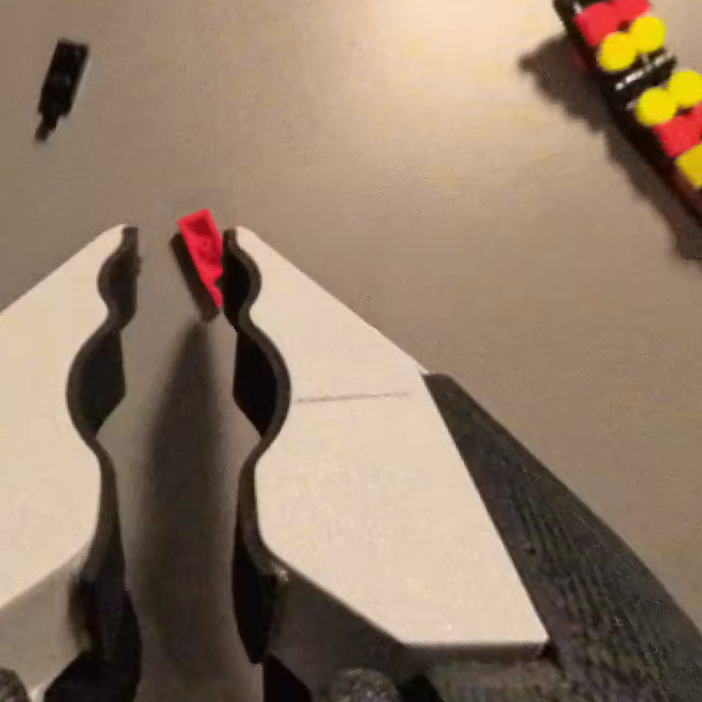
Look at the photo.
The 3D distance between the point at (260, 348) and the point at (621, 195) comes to 11.7cm.
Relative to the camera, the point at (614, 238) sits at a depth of 18.3cm.
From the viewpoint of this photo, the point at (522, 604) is 7.4cm away.
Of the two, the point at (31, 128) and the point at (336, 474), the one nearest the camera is the point at (336, 474).
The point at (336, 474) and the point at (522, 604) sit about 2.2cm from each other.
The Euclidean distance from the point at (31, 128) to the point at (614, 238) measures 14.2cm.
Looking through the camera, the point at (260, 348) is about 10.1cm away.
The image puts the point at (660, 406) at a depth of 17.9cm.
